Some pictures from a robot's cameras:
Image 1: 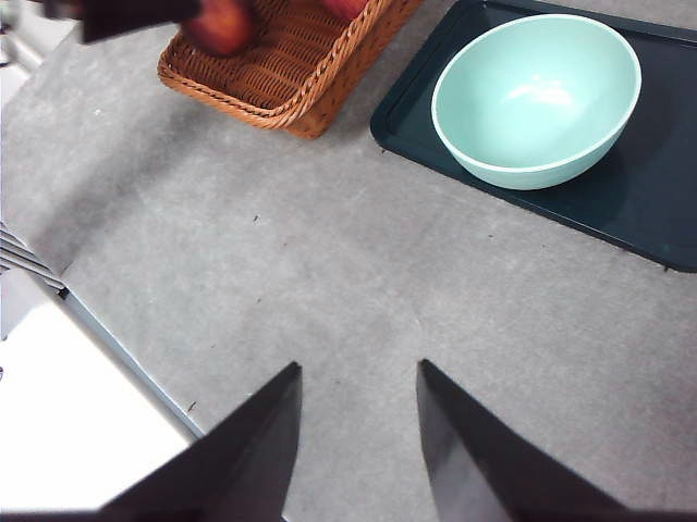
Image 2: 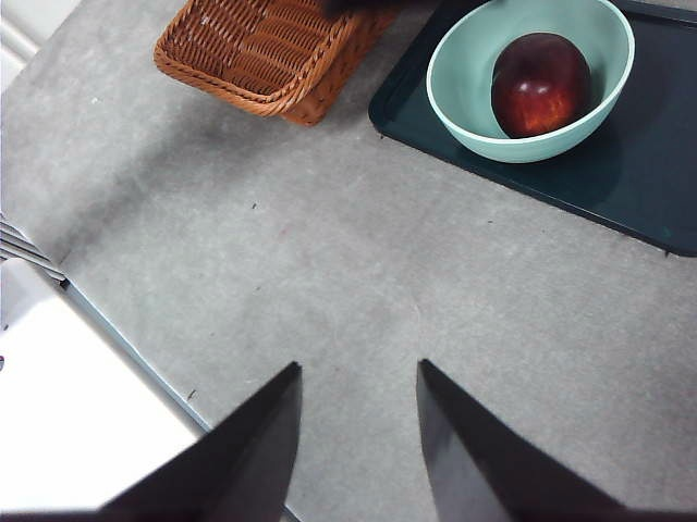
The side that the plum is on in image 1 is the left.
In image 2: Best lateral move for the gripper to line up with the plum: right.
